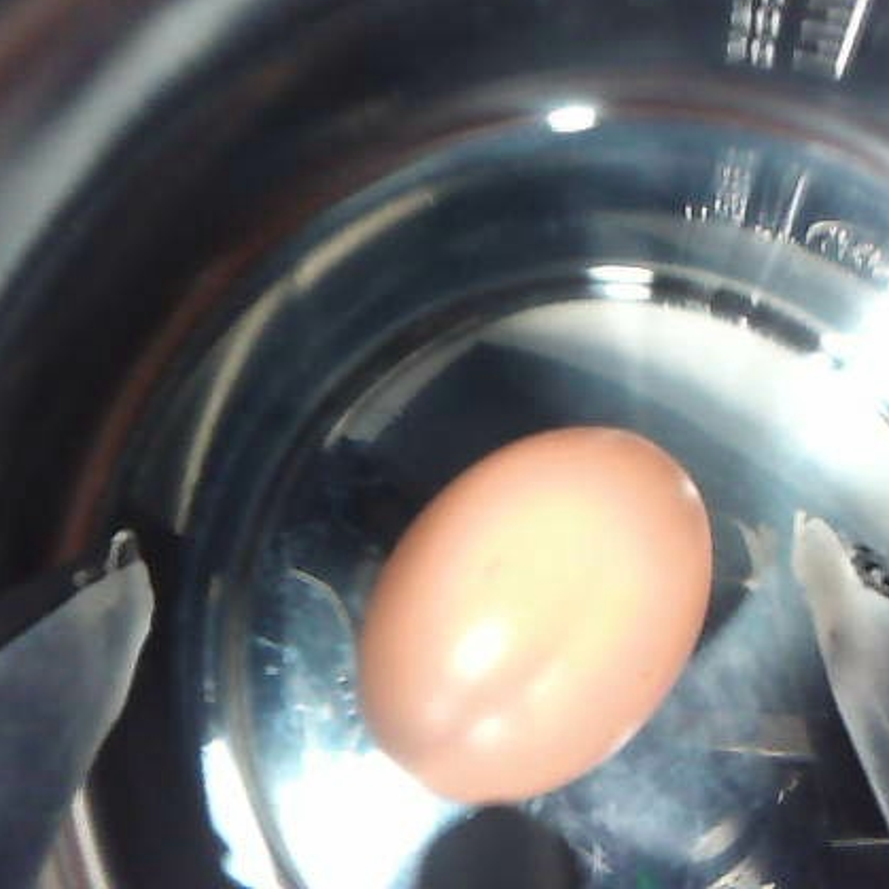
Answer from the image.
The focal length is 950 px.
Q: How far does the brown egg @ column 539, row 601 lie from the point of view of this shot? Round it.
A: roughly 12 cm
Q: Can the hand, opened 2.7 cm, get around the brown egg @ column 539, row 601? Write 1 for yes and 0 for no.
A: 0
